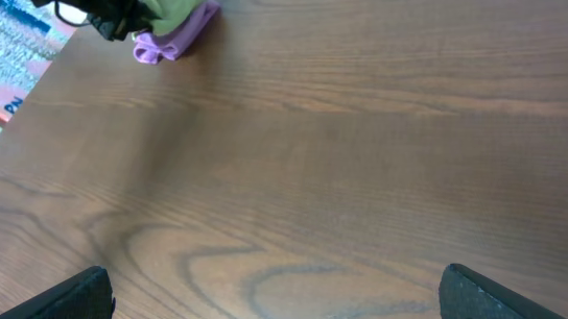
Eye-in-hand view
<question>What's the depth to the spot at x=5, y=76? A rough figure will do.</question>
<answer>~98 centimetres</answer>
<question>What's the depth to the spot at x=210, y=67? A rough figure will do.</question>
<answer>~56 centimetres</answer>
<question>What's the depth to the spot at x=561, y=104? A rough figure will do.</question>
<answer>~31 centimetres</answer>
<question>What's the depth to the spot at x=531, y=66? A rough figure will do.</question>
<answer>~34 centimetres</answer>
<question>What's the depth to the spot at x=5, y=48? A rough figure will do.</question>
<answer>~98 centimetres</answer>
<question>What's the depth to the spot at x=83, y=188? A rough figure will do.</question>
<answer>~54 centimetres</answer>
